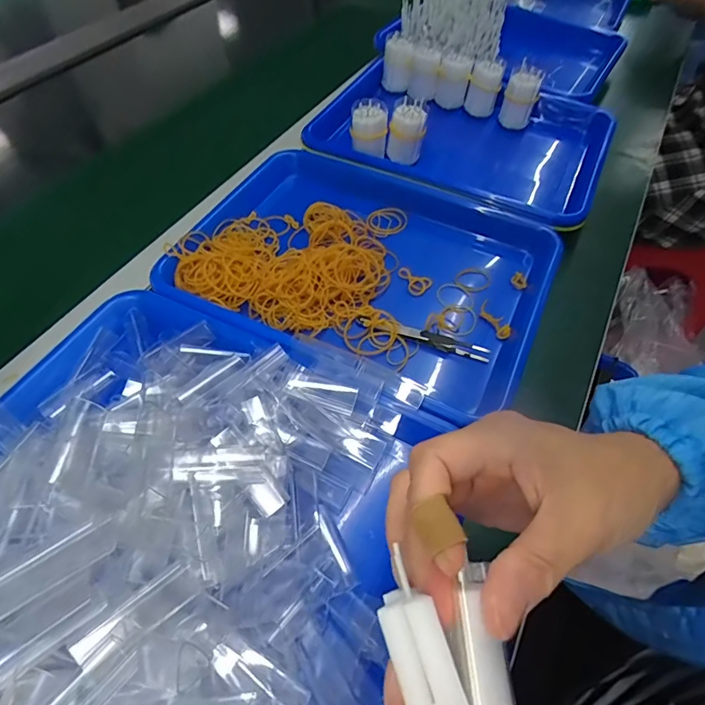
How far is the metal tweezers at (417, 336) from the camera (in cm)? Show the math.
Edge pixels: (359, 318), (488, 356)
True size parallel to the image plane ≈ 11.7 cm
Apparent size = √((488 - 359)² + (356 - 318)²) = 134 px
Focal length ≈ 450 px
Depth = focal length · true size / apparent size = 450 · 11.7 / 134 = 39.3 cm
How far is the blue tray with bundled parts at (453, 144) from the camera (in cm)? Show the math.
Edge pixels: (318, 115), (592, 204)
True size parallel to the image plane ≈ 35.4 cm
Apparent size = √((592 - 318)² + (204 - 115)²) = 288 px
Depth = focal length · true size / apparent size = 450 · 35.4 / 288 = 55.3 cm
